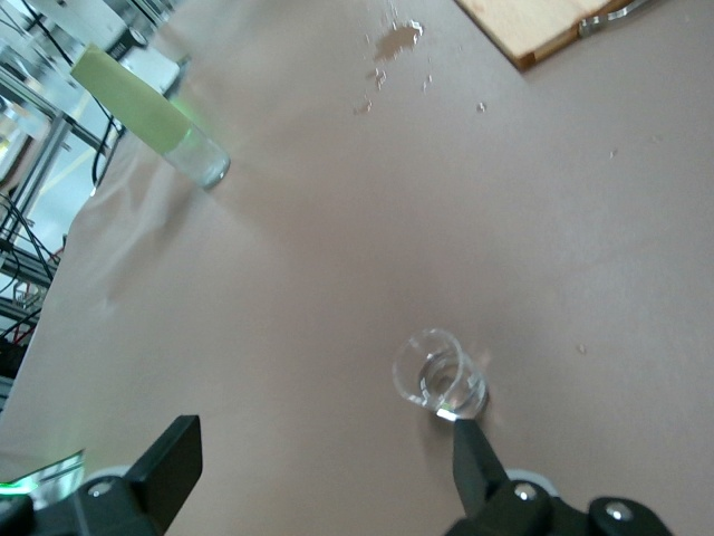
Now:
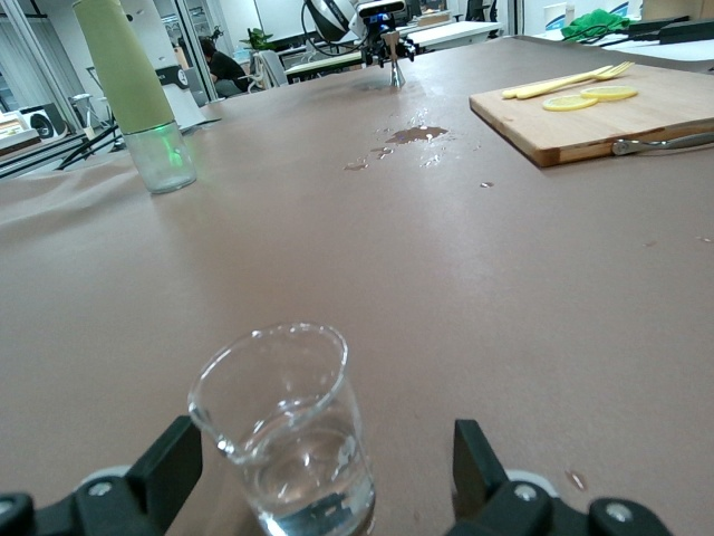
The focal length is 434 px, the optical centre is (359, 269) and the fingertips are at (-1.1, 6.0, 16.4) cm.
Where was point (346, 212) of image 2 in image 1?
[382, 171]
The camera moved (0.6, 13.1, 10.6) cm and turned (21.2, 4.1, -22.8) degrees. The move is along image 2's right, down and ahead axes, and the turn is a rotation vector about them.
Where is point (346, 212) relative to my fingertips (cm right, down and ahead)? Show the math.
Match in image 1: (382, 171)
Lens distortion: small
Corrected for the turn = (382, 171) rotated by (-21.2, -4.1, 22.8) degrees = (355, 340)
Parallax in y = 340 − 212 = 128 px
Pixels from centre = 340 − 269 = 71 px
Depth = (focal length × move down − pixels from centre × move ahead) / parallax = (434 × 13.1 − 71 × 10.6) / 128 = (5685.4 − 752.6) / 128 = 4932.8 / 128 = 38.5 cm
Right of the camera = (x − centre x) × depth / focal length = (346 − 359) × 38.5 / 434 = -1.2 cm
Down from the camera = (y − centre y) × depth / focal length = (212 − 269) × 38.5 / 434 = -5.1 cm
Offset = (right, down, depth) − fingertips = (-1.2, -5.1, 38.5) − (-1.1, 6.0, 16.4) = (-0.1, -11.1, 22.1) cm
Between the fingers? no
